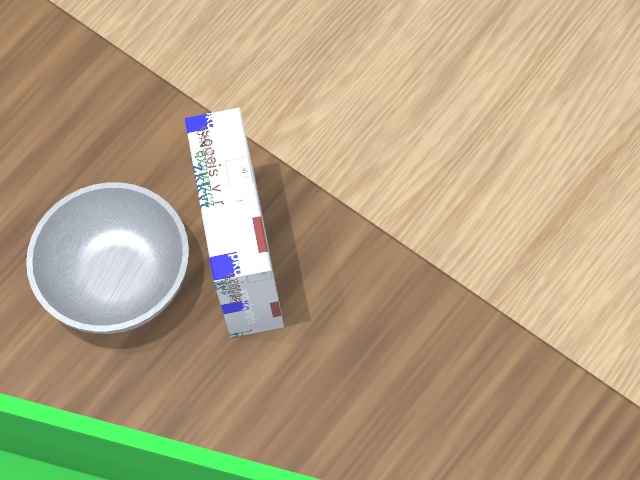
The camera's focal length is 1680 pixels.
Guess how far the box located at (233, 222) is from the lens. Answer: ~31 inches
Roughly how far is the bowl located at (108, 258) from the box located at (233, 222) in the actual scene? Answer: ~4 inches
Depth reading at the bowl located at (108, 258)? Answer: ~33 inches
From where this photo was taken, how far away is pixel (473, 454)? Answer: ~31 inches
Which one's further back, pixel (103, 40) or pixel (553, 157)? Answer: pixel (553, 157)
